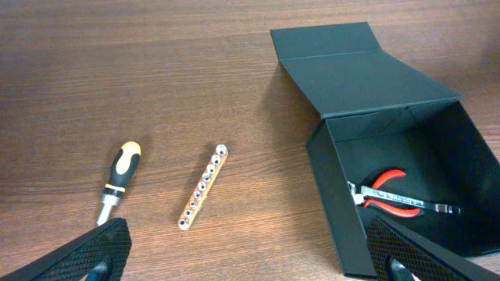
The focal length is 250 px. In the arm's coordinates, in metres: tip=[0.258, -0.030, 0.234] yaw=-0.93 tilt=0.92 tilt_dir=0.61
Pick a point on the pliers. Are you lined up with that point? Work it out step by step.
Pliers: at (372, 192)
Going straight down, the gripper lands at: (239, 255)
Offset right in the picture: about 0.176 m
Offset up in the picture: about 0.079 m
Picture right, in the arm's axes = (cos(yaw), sin(yaw)) = (cos(-0.93), sin(-0.93)) = (0.598, -0.802)
Picture up, in the arm's axes = (-sin(yaw), cos(yaw)) = (0.802, 0.598)
Move = offset right * picture right + offset up * picture up = 0.176 * (0.598, -0.802) + 0.079 * (0.802, 0.598) = (0.169, -0.094) m
New position = tip + move = (0.258, -0.030) + (0.169, -0.094) = (0.427, -0.124) m
Distance to move = sqrt(0.169^2 + (-0.094)^2) = 0.193 m
Lined up (within 0.02 m)? 0.193 >= 0.02, so no
